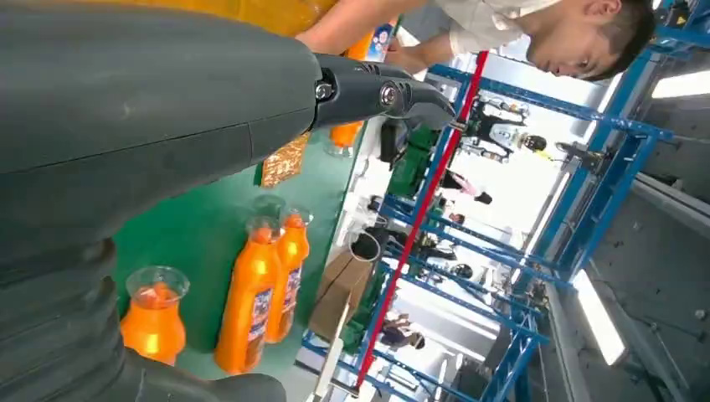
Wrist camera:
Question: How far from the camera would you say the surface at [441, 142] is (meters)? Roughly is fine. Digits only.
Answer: 2.7

